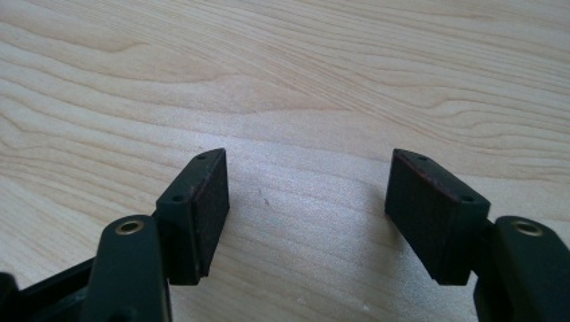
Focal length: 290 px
How far is the surface at (166, 145) from me, looking through this camera? Roughly is fine.
Answer:
~12 cm
What is the depth value of the surface at (385, 226)? Roughly is fine.
Answer:
~11 cm
The surface at (557, 118) is how far from the surface at (183, 134)? Roughly is fine.
Answer:
~16 cm
